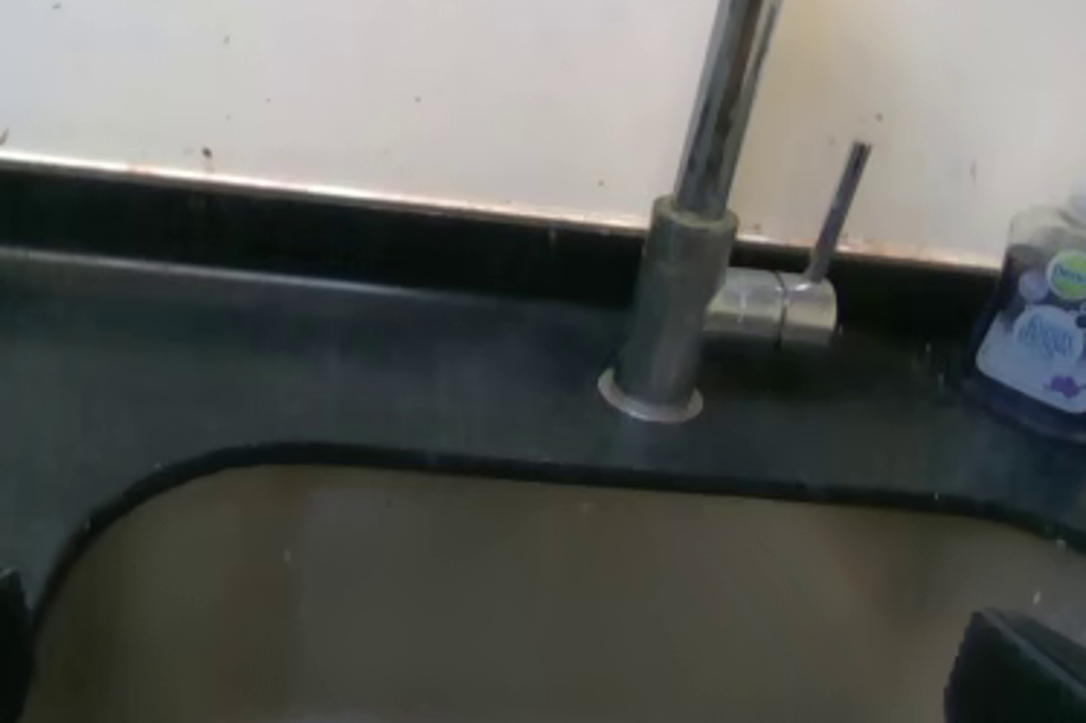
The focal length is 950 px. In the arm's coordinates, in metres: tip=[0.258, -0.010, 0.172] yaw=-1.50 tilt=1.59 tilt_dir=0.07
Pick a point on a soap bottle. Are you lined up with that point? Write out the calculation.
Soap bottle: at (1075, 312)
Going straight down, the gripper lands: below the image
Error right in the image ≈ 0.271 m
Error up in the image ≈ 0.314 m
Image right, in the arm's axes = (cos(yaw), sin(yaw)) = (cos(-1.50), sin(-1.50)) = (0.071, -0.997)
Image up, in the arm's axes = (-sin(yaw), cos(yaw)) = (0.997, 0.071)
Move = error right × image right + error up × image up = 0.271 × (0.071, -0.997) + 0.314 × (0.997, 0.071) = (0.332, -0.248) m
Goal = tip + move = (0.258, -0.010) + (0.332, -0.248) = (0.590, -0.258) m
Length of the move = √(0.332² + (-0.248)²) = 0.414 m
Lined up (within 0.02 m)? 0.414 ≥ 0.02, so no
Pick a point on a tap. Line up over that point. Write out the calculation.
Tap: at (727, 97)
Going straight down, the gripper lands: below the image
Error right in the image ≈ 0.088 m
Error up in the image ≈ 0.294 m
Image right, in the arm's axes = (cos(yaw), sin(yaw)) = (cos(-1.50), sin(-1.50)) = (0.071, -0.997)
Image up, in the arm's axes = (-sin(yaw), cos(yaw)) = (0.997, 0.071)
Move = error right × image right + error up × image up = 0.088 × (0.071, -0.997) + 0.294 × (0.997, 0.071) = (0.299, -0.067) m
Goal = tip + move = (0.258, -0.010) + (0.299, -0.067) = (0.557, -0.077) m
Length of the move = √(0.299² + (-0.067)²) = 0.306 m
Lined up to begin with (within 0.02 m)? 0.306 ≥ 0.02, so no
